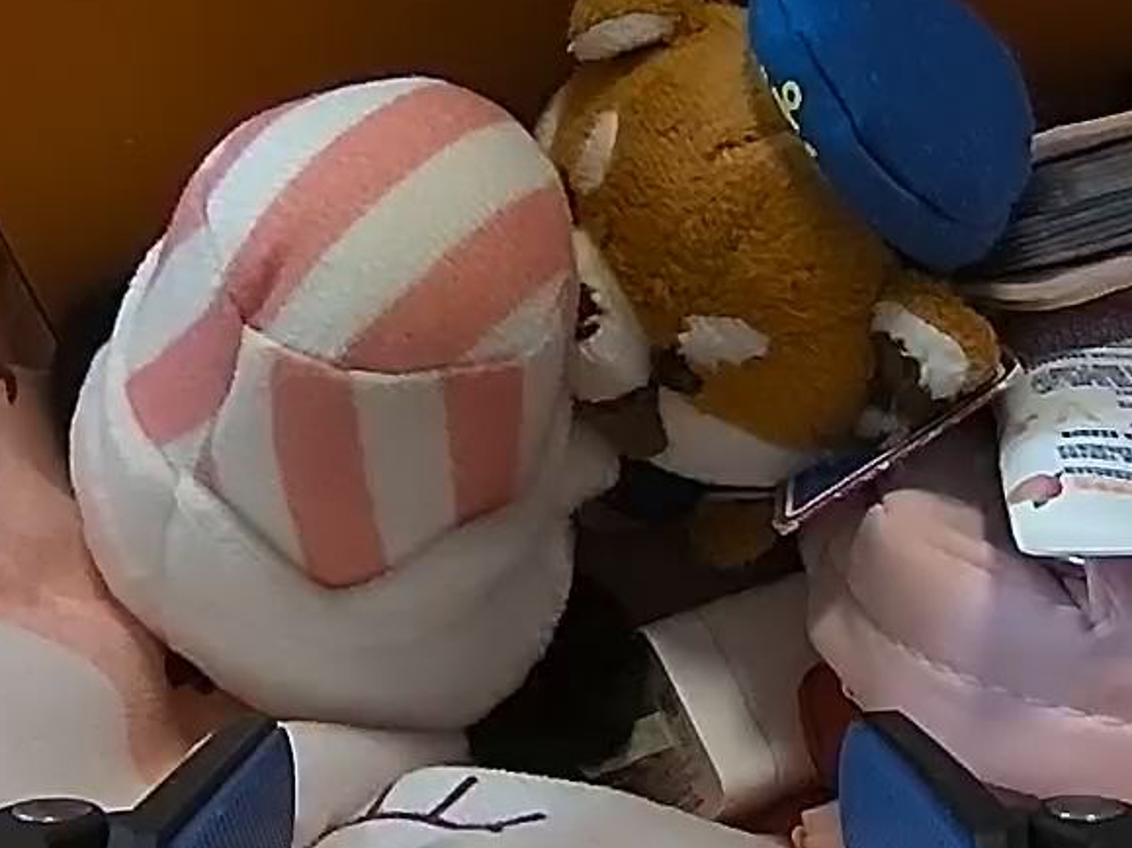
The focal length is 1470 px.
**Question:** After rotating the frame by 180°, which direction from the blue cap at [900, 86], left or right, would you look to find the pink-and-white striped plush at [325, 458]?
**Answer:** right

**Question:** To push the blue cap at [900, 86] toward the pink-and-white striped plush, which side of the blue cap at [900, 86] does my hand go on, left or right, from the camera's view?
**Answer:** right

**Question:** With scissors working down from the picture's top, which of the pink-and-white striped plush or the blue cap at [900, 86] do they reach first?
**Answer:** the blue cap

